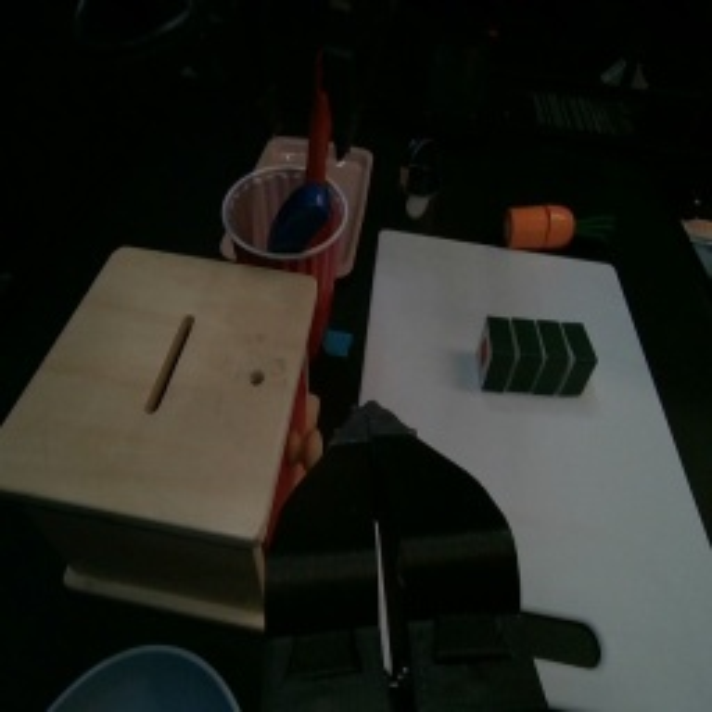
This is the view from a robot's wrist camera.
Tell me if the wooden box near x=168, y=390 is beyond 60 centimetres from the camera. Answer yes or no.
no
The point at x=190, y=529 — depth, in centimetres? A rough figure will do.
21 centimetres
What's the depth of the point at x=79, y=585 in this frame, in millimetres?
292 millimetres
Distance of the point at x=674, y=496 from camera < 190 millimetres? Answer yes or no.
no
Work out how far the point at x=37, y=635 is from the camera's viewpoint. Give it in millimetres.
278 millimetres
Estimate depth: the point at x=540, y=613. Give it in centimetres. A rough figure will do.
29 centimetres
